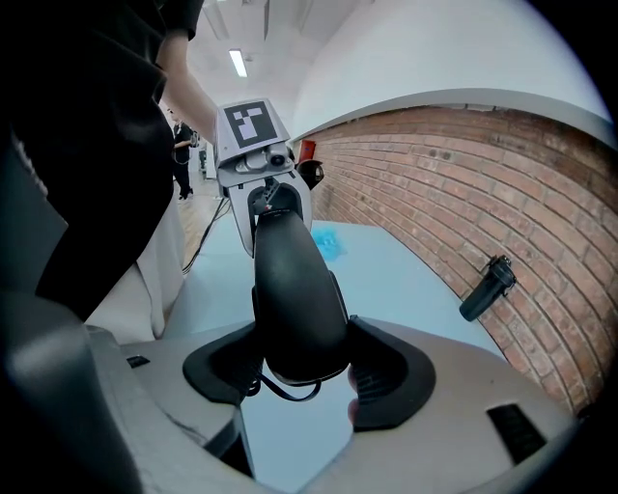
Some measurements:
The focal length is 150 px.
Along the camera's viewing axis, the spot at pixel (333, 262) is 40.8 cm out.
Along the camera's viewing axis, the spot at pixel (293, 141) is 298.4 cm out.
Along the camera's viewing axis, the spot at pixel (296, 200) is 21.6 cm out.
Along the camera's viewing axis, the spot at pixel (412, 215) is 57.6 cm out.
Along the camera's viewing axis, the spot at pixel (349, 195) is 107.0 cm out.
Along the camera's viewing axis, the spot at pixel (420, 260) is 52.8 cm out.
